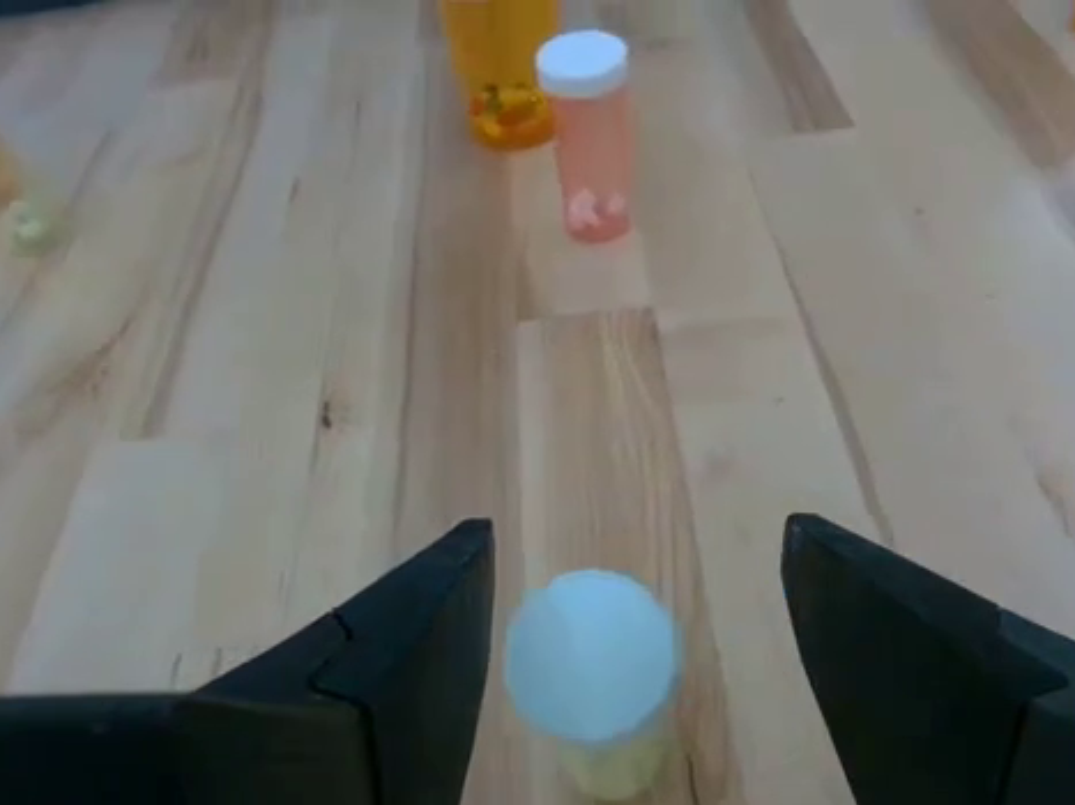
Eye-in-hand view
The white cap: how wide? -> approx. 0.026 meters
